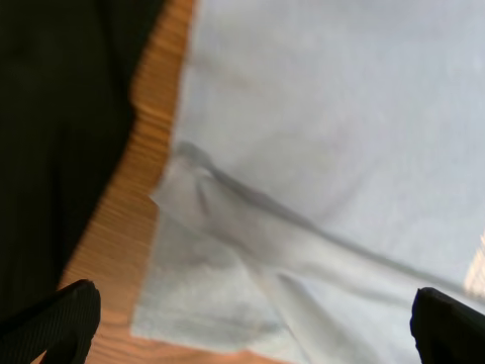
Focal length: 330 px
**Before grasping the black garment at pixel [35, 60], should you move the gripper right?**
No.

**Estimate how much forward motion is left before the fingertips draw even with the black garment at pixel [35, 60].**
145mm.

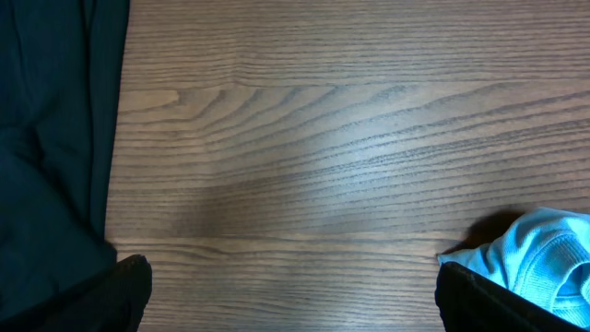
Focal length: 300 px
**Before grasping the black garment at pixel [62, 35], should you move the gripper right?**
No.

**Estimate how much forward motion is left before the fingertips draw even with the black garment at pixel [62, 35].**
193mm.

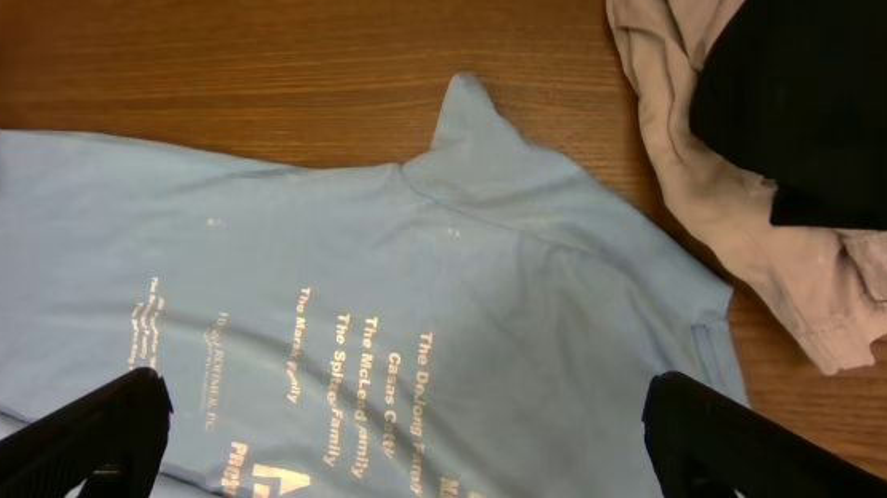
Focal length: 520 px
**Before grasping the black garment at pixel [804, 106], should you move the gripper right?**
Yes.

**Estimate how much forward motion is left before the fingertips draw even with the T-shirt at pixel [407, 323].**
219mm.

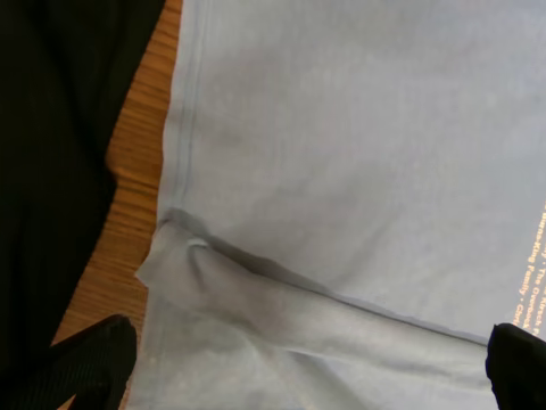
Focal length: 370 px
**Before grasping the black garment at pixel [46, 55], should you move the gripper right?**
No.

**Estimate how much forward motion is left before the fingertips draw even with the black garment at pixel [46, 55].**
138mm.

